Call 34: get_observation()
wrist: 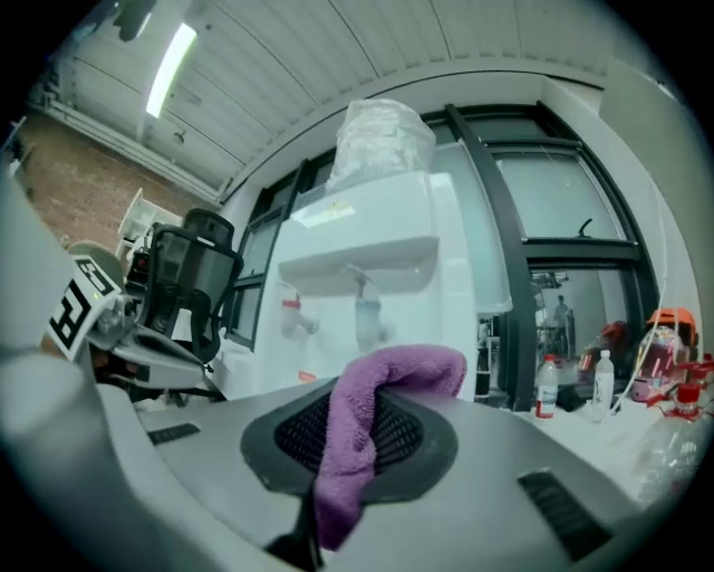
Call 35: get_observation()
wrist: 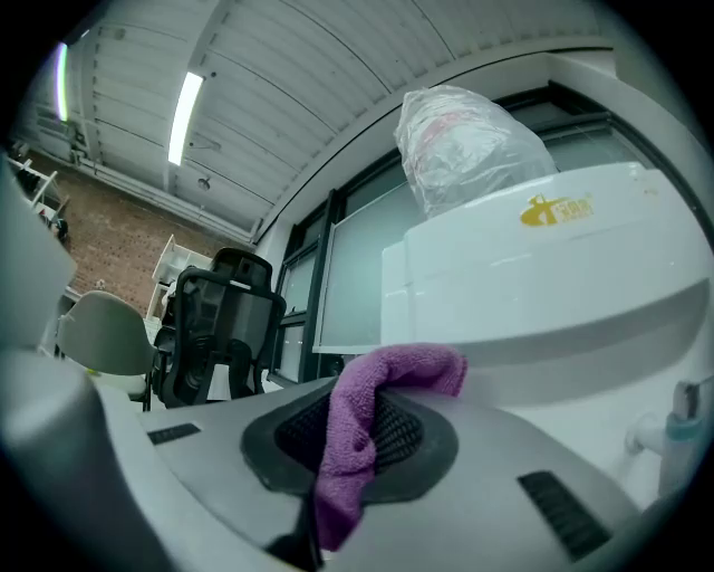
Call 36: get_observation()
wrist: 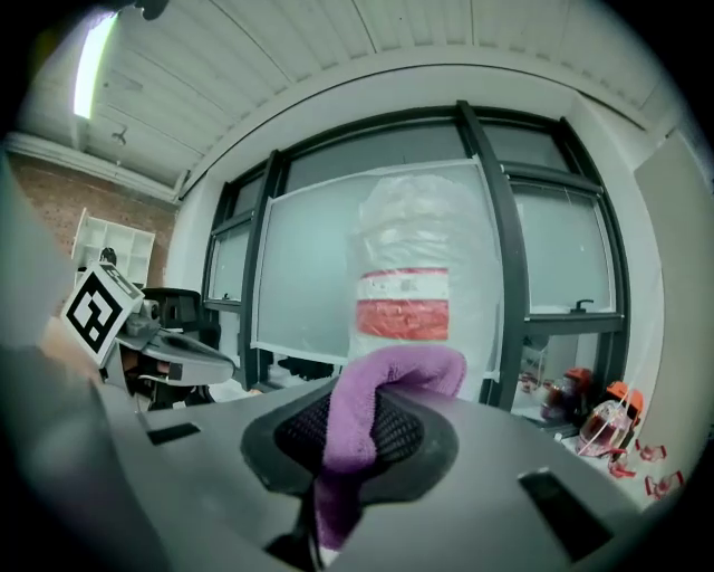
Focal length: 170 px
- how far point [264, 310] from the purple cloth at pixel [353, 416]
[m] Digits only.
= 1.319
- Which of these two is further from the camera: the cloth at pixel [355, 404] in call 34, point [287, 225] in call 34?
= point [287, 225] in call 34
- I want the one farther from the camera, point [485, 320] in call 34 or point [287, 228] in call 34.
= point [485, 320] in call 34
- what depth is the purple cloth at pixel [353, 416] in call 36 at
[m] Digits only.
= 0.070
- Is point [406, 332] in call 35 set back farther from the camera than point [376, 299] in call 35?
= No
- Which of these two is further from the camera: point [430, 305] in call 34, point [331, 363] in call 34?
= point [331, 363] in call 34
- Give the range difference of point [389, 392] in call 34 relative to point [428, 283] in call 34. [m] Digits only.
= -0.093
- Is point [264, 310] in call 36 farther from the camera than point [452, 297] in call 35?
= Yes
